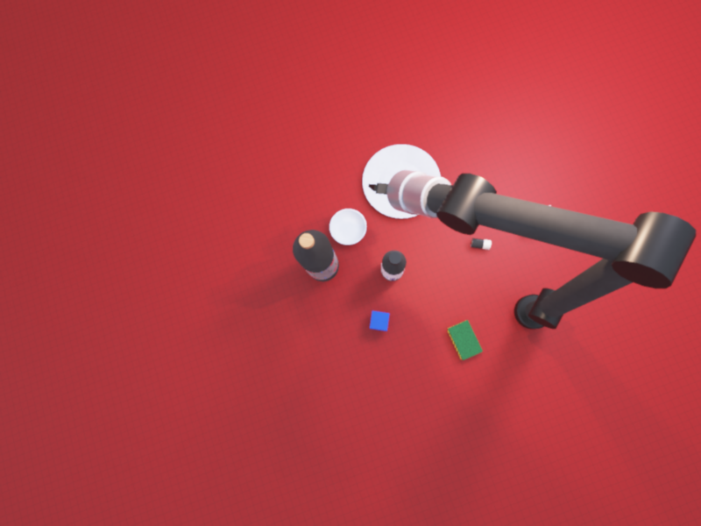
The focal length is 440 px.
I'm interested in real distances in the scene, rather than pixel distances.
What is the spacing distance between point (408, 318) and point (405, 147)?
0.490 metres

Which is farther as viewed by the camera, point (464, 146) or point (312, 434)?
point (464, 146)

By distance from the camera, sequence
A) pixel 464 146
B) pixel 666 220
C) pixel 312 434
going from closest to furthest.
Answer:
pixel 666 220
pixel 312 434
pixel 464 146

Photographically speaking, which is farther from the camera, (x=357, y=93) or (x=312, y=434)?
(x=357, y=93)

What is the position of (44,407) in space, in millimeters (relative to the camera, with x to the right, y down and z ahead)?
(-841, 396, 1201)

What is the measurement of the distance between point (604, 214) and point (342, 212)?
2.384ft

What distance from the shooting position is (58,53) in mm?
1406

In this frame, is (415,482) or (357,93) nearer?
(415,482)

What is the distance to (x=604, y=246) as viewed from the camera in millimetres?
578

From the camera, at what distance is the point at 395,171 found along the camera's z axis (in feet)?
4.150

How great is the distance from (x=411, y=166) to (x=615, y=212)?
22.74 inches

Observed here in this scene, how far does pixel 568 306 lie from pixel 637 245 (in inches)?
13.68

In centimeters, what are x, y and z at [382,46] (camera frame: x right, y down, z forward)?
(9.8, -66.4, 134.5)

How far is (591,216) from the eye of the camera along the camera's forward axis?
59.9 cm

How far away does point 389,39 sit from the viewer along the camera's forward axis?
1.348 meters

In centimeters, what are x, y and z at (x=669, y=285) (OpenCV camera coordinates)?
(39.7, 2.8, 54.5)

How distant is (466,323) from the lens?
115.5cm

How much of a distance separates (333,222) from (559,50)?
0.856 meters

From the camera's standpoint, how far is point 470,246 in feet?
3.954

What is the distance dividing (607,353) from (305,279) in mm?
826

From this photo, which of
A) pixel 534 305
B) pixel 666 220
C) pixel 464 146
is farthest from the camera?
pixel 464 146

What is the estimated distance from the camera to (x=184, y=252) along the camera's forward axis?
126.0cm

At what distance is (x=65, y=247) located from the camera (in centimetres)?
128.3
